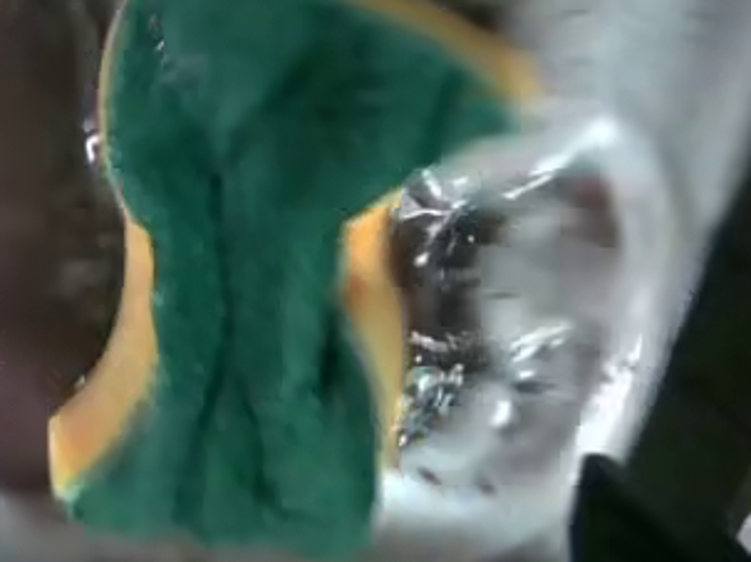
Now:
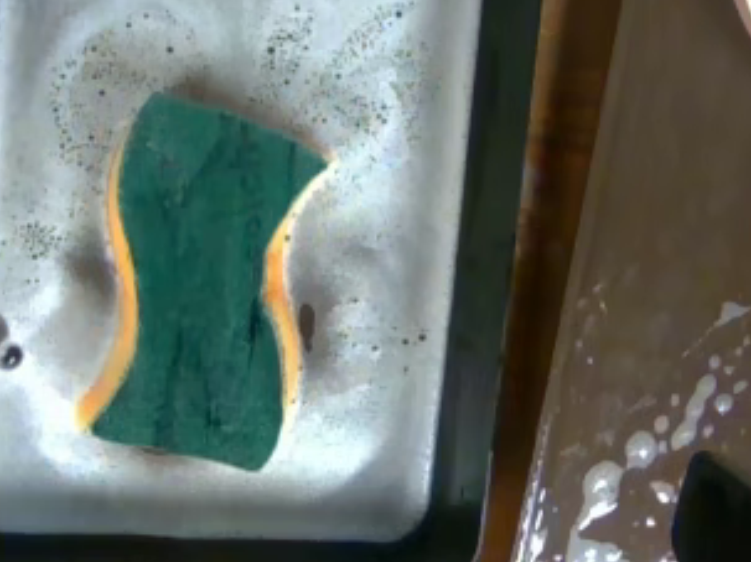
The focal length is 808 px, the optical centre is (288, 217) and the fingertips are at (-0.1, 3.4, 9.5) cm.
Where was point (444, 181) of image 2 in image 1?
[722, 103]
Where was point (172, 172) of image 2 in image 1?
[208, 100]
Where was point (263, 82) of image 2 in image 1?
out of view
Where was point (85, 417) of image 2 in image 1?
[68, 472]
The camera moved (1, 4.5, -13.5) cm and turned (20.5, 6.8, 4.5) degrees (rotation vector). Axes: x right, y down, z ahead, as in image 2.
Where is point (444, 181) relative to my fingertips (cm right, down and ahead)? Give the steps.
Match in image 1: (722, 103)
Lens distortion: small
With the camera's turn undone = (722, 103) rotated by (-20.5, -6.8, -4.5) degrees = (609, 365)
Shift in y = 365 - 181 = 184 px
Pixels from centre = 365 - 217 = 148 px
Depth = (focal length * move down - pixels from centre * move ahead) / shift = (808 * 4.5 - 148 * (-13.5)) / 184 = (3636 - (-1998)) / 184 = 5634 / 184 = 30.6 cm
Right of the camera = (x - centre x) * depth / focal length = (444 - 288) * 30.6 / 808 = 5.9 cm
Down from the camera = (y - centre y) * depth / focal length = (181 - 217) * 30.6 / 808 = -1.4 cm
From the fingertips = (right, down, depth) - fingertips = (5.9, -1.4, 30.6) - (-0.1, 3.4, 9.5) = (6.0, -4.8, 21.1) cm
If I closed now, would that point be between the fingertips? no
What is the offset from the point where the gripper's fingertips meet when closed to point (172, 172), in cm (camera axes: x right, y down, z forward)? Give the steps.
Match in image 1: (208, 100)
Lens distortion: small
With the camera's turn undone = (208, 100) rotated by (-20.5, -6.8, -4.5) degrees = (109, 404)
Shift in y = 404 - 172 = 232 px
Pixels from centre = 404 - 217 = 187 px
Depth = (focal length * move down - pixels from centre * move ahead) / shift = (808 * 4.5 - 187 * (-13.5)) / 232 = (3636 - (-2524.5)) / 232 = 6160.5 / 232 = 26.6 cm
Right of the camera = (x - centre x) * depth / focal length = (172 - 288) * 26.6 / 808 = -3.8 cm
Down from the camera = (y - centre y) * depth / focal length = (172 - 217) * 26.6 / 808 = -1.5 cm
From the fingertips = (right, down, depth) - fingertips = (-3.8, -1.5, 26.6) - (-0.1, 3.4, 9.5) = (-3.7, -4.9, 17.1) cm
If I closed now, would that point be between the fingertips? no
